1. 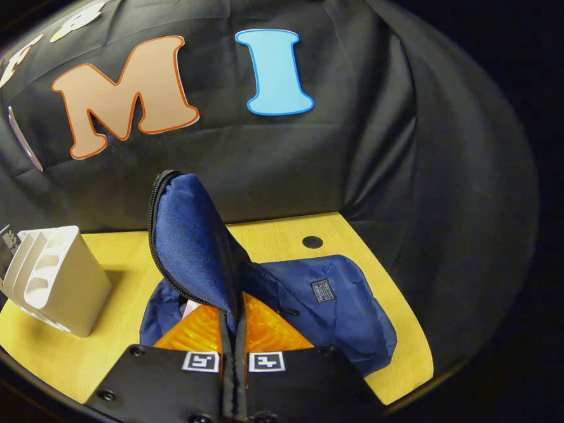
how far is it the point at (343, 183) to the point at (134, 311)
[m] 0.677
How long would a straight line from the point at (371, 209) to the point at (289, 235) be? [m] 0.317
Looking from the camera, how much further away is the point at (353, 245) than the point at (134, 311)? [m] 0.229
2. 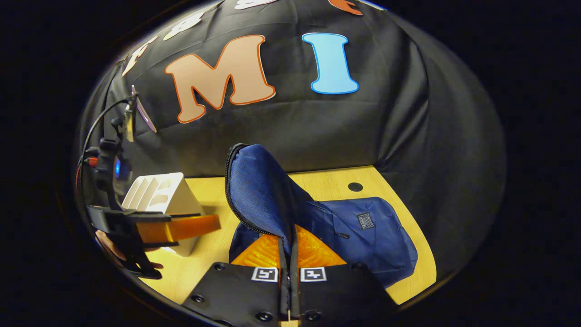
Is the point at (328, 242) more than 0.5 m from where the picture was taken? no
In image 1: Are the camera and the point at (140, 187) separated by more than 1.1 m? no
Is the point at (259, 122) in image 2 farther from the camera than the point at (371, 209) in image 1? no
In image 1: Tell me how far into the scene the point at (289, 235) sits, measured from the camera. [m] 0.570
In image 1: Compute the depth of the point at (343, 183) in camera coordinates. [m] 0.603
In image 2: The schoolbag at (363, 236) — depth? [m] 0.263
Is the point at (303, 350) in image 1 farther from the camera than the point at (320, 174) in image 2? no
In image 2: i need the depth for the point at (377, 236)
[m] 0.248
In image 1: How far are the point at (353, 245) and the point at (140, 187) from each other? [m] 0.618
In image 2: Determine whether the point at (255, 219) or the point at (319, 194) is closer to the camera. point at (255, 219)
